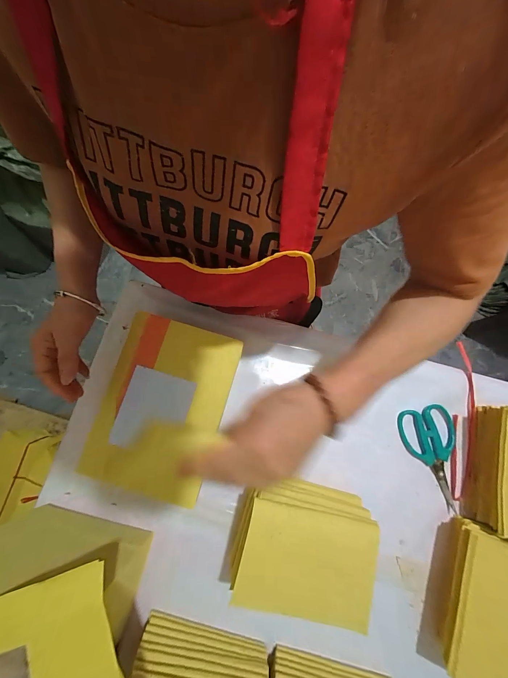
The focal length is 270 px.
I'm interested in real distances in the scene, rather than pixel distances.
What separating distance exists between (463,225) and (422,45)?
119 millimetres

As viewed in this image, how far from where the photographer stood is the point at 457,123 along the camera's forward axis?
0.141 metres

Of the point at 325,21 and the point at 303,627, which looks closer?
the point at 325,21

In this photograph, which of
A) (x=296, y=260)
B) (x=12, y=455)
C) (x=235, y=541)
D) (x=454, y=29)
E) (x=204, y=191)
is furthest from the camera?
(x=12, y=455)

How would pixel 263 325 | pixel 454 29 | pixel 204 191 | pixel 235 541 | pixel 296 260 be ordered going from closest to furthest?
1. pixel 454 29
2. pixel 204 191
3. pixel 296 260
4. pixel 235 541
5. pixel 263 325

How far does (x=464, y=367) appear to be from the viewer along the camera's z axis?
0.461 metres

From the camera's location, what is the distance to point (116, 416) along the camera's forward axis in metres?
0.365

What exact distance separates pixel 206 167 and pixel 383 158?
0.358 ft

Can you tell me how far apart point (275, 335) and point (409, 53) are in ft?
1.186

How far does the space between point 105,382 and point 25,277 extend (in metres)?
1.362

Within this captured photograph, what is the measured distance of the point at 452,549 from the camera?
393 millimetres

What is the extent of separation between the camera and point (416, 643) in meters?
0.379

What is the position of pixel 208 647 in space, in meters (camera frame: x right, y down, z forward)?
(-0.058, 0.395, 0.350)

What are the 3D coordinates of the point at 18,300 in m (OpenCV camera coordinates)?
(-1.189, -0.193, 1.378)

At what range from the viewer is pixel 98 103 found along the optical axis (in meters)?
0.163

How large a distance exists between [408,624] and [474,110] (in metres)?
0.578

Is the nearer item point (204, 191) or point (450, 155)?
point (450, 155)

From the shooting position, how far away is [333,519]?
34.3cm

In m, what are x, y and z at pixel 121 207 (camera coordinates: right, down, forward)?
(-0.106, -0.105, 0.218)

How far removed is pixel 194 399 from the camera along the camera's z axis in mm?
371

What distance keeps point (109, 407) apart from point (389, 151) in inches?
15.67

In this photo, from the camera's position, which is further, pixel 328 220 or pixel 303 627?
pixel 303 627

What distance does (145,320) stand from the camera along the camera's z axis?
386mm
